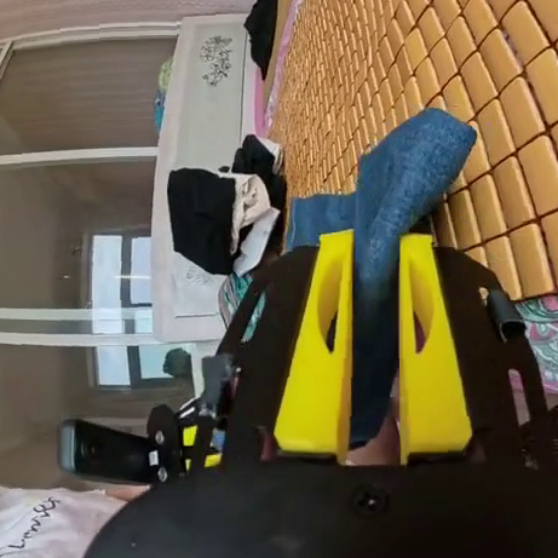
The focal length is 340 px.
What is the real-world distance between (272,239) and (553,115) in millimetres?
998

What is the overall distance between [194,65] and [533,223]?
2199 millimetres

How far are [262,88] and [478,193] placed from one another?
1871 millimetres

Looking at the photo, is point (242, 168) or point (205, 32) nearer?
point (242, 168)

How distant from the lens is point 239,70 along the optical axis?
1809 mm

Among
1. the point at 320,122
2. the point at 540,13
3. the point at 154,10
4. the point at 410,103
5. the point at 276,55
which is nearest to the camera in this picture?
the point at 540,13

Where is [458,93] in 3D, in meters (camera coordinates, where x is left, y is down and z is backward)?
(-0.125, -0.134, -0.196)

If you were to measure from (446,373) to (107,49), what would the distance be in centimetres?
285.7

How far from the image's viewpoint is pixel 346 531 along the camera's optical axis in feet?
0.147

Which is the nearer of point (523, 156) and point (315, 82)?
point (523, 156)

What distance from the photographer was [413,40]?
239 millimetres

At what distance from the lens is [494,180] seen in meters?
0.175

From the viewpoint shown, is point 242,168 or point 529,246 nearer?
point 529,246

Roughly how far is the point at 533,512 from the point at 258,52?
1.946 m

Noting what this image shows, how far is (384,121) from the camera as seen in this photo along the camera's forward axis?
0.321 meters

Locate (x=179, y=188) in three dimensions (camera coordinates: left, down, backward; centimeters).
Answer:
(30.9, -26.2, -100.1)

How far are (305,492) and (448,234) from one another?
0.753ft

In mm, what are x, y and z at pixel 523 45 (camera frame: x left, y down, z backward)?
(-133, -133, -126)

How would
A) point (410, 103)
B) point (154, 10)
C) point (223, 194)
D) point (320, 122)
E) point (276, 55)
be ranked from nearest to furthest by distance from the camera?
1. point (410, 103)
2. point (320, 122)
3. point (223, 194)
4. point (276, 55)
5. point (154, 10)

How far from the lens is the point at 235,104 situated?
5.846 feet

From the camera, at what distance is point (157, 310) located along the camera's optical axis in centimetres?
162.6

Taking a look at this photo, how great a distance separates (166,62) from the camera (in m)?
1.979

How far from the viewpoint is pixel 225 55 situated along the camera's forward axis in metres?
1.830
